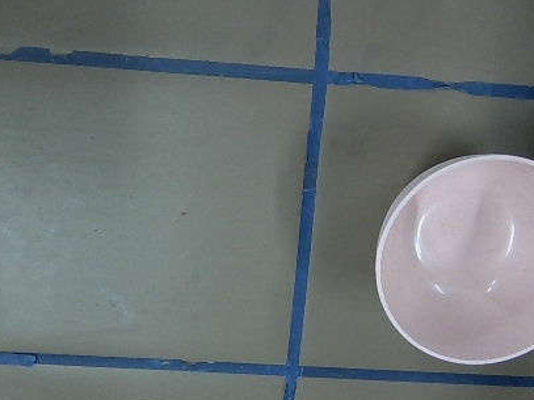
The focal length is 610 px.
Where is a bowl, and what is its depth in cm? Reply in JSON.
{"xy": [486, 248], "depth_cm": 47.0}
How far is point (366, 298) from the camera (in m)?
0.483
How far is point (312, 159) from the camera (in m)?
0.449
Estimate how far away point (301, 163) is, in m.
0.449
